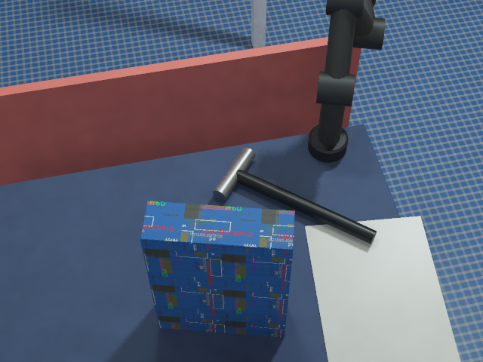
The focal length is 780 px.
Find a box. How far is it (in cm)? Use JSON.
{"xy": [219, 267], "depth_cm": 107.2}
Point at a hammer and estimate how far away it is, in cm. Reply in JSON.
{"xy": [286, 197], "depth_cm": 137.0}
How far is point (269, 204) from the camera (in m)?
1.39
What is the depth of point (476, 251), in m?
2.38
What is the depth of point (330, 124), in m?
1.37
